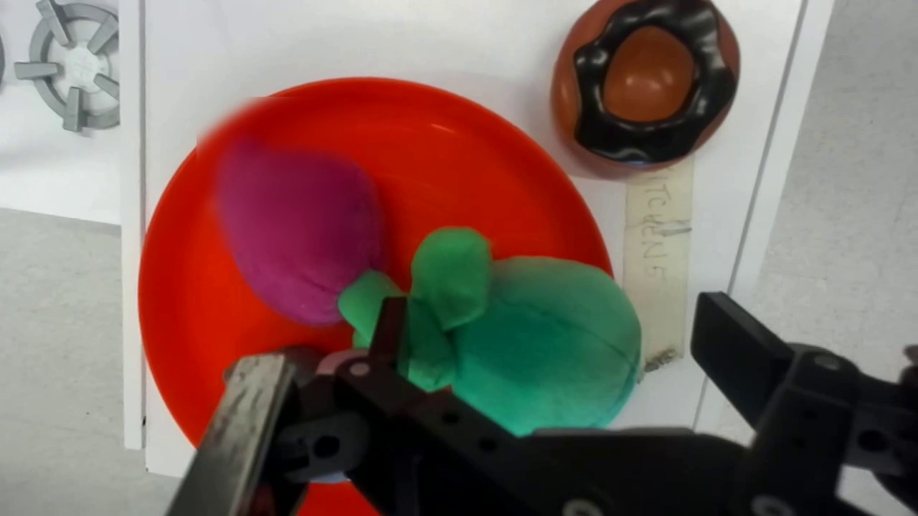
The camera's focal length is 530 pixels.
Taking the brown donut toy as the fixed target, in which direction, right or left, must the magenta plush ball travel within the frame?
right

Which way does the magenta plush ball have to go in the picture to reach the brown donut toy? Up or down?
up

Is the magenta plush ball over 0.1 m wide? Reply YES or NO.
NO.

